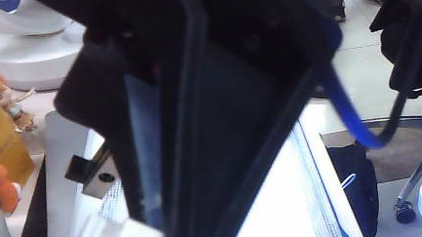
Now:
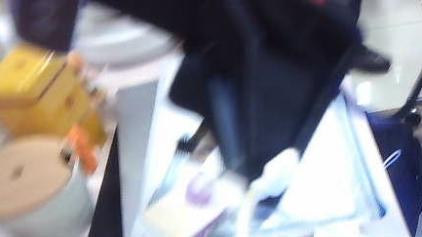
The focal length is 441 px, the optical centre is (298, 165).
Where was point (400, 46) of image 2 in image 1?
[347, 69]
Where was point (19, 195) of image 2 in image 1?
out of view
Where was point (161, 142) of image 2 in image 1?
hidden
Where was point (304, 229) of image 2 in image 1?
out of view
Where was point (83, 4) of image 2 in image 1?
moved
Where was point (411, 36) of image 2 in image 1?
[358, 60]
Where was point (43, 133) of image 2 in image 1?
out of view
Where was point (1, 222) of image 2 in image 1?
out of view
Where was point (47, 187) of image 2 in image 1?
out of view
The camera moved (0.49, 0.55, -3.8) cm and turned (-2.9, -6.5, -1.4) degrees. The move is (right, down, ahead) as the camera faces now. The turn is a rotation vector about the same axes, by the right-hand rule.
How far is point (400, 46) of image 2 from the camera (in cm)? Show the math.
Match in image 1: (347, 69)
Lens distortion: small
Without the rotation = (347, 69) rotated by (2.9, 6.5, 1.4) degrees = (402, 45)
Disparity in x = 402 − 400 = 2 px, too small to triangulate
Estimated depth ≈ 196.5 cm
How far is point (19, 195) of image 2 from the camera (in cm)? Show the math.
Match in image 1: out of view, so can't triangulate
Estimated depth ≈ 40.7 cm
